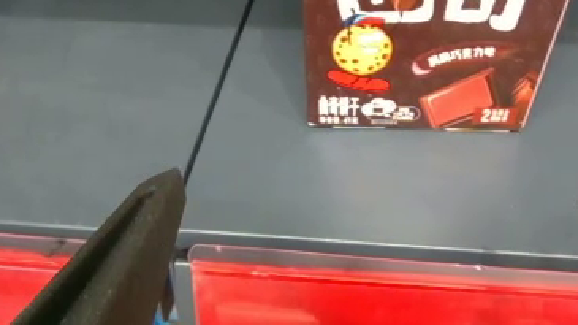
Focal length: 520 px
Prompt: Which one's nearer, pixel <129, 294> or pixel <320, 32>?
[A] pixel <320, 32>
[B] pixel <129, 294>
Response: B

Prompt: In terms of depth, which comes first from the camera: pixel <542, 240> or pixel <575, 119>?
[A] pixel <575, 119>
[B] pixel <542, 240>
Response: B

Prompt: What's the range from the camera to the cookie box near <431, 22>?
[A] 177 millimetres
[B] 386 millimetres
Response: A

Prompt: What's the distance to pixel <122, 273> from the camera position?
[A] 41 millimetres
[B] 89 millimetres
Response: B

